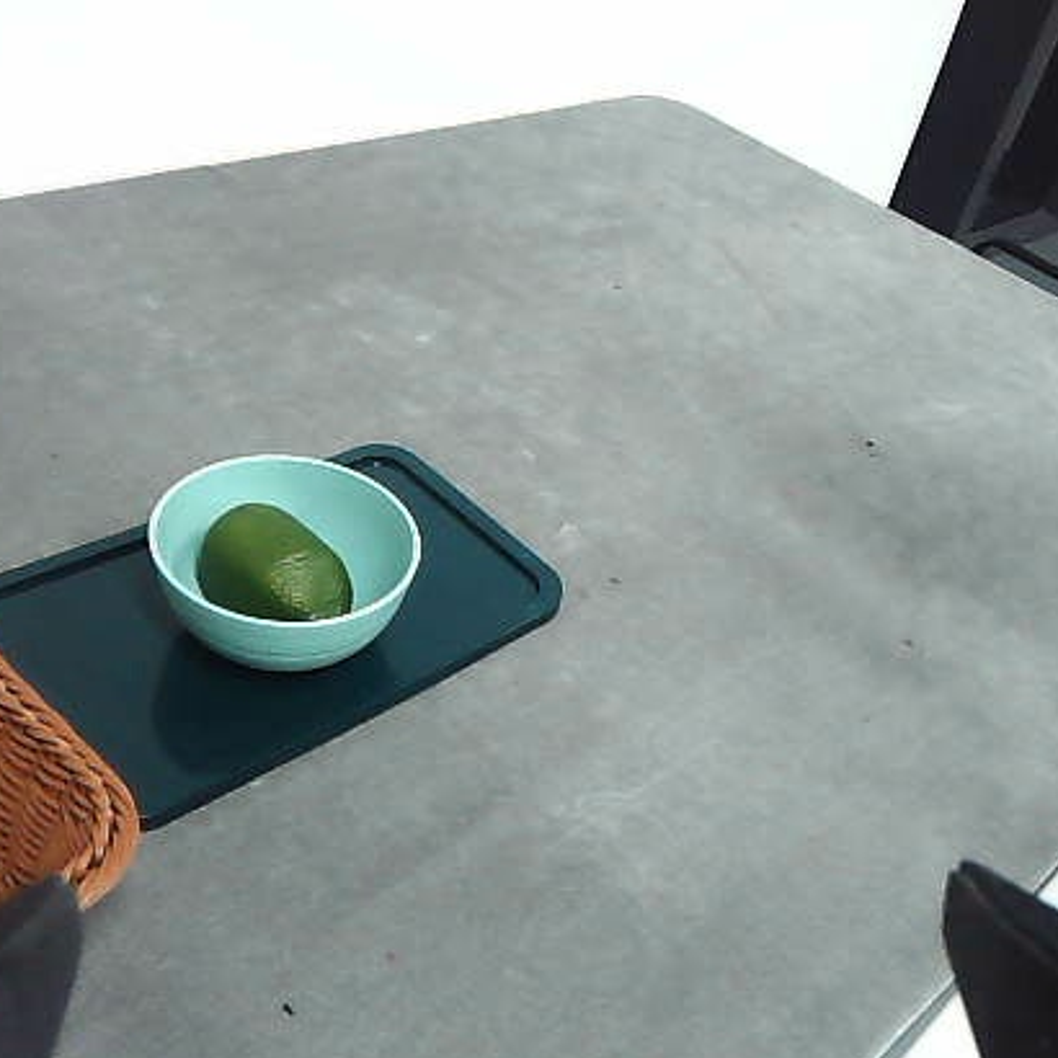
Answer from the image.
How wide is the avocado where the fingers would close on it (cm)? 7.2cm
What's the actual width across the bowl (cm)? 12.0cm
